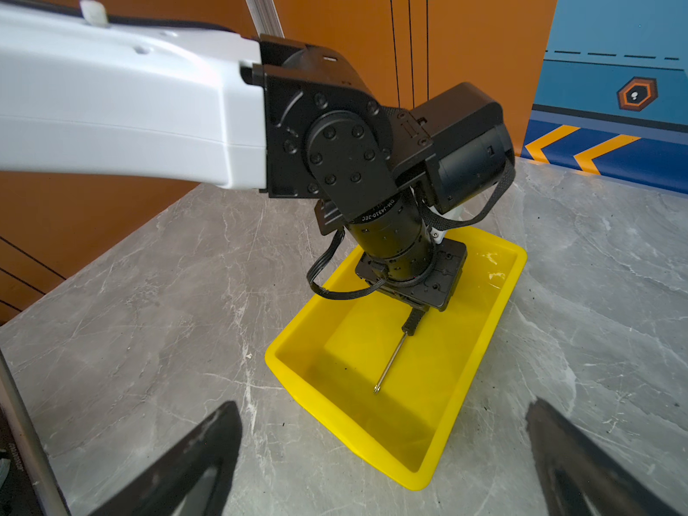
Centering the tool tip on the screwdriver calls for a sideways translation of 32 millimetres to the right.
In the photo, the yellow bin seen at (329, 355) is found to the left of the gripper.
The scene depth at the screwdriver is 341 millimetres.
